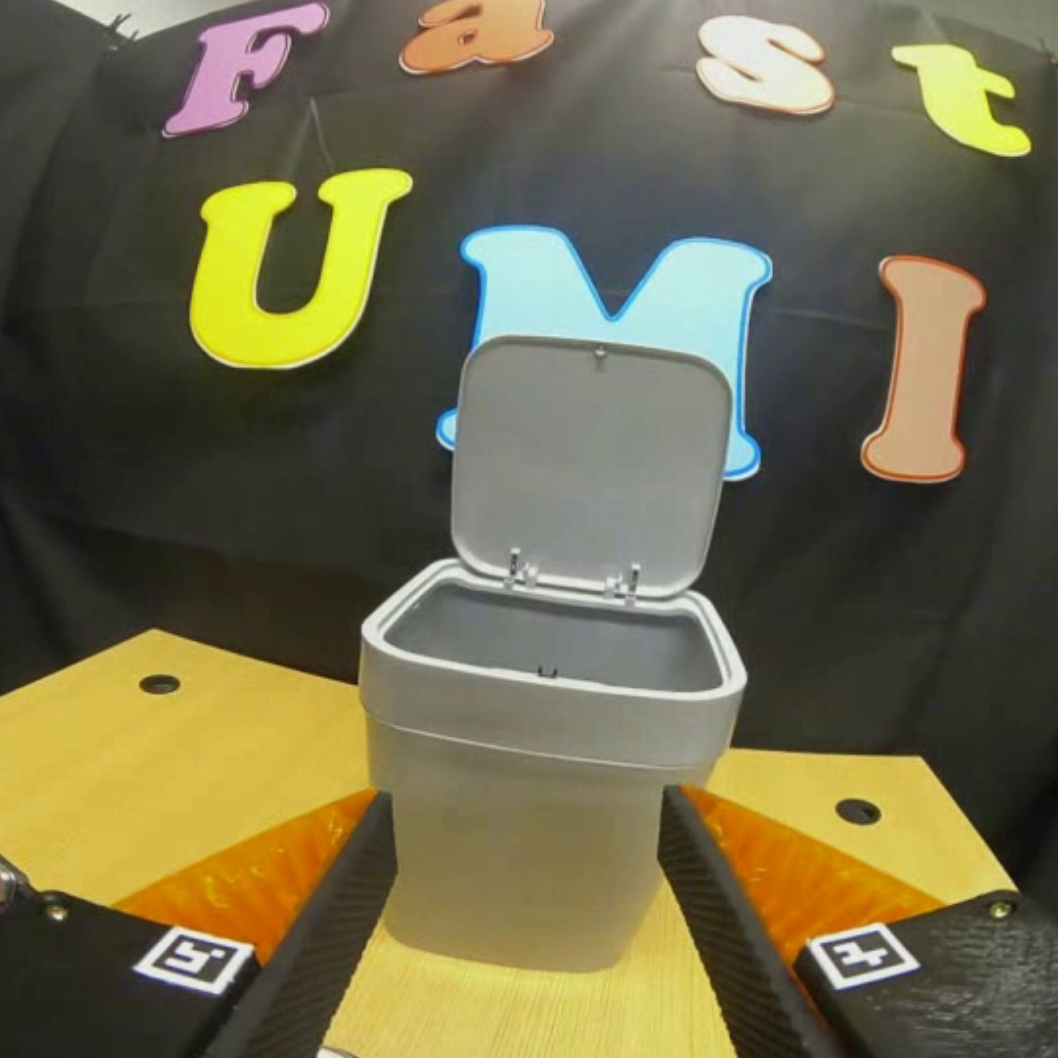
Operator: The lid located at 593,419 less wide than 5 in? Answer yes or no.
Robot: no
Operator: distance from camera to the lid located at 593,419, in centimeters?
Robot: approximately 40 cm
